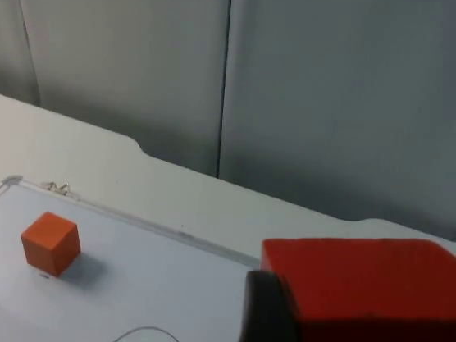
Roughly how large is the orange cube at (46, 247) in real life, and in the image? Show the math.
True span ≈ 7.6 cm
Edge pixels: (30, 264), (72, 222)
Span in pixels = √((72 − 30)² + (264 − 222)²) = 59 px
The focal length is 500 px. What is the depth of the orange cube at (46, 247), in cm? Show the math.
Depth = focal length × true span ÷ span in pixels = 500 × 7.6 ÷ 59 = 64.4 cm
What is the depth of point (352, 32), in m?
0.623
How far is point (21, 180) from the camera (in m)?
0.767
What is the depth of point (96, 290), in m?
0.613
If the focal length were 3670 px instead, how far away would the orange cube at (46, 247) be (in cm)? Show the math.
Depth = focal length × true span ÷ span in pixels = 3670 × 7.6 ÷ 59 = 472.7 cm
